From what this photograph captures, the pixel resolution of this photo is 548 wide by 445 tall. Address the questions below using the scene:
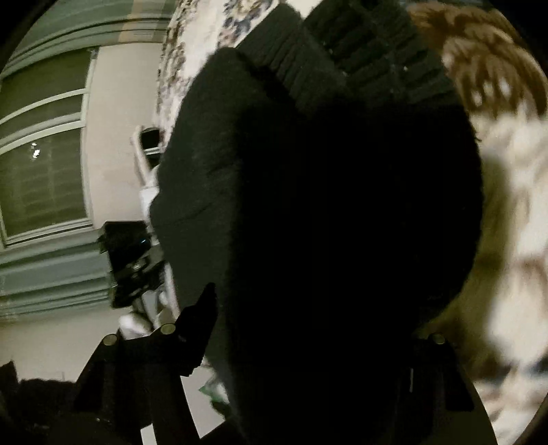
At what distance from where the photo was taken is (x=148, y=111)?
3.437 feet

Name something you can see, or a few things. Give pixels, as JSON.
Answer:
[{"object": "black knit garment", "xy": [325, 222]}]

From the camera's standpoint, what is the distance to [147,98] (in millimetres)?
1002

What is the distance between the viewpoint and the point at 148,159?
852 millimetres

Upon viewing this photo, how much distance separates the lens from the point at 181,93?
40.2cm

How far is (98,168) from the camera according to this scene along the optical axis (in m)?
1.10
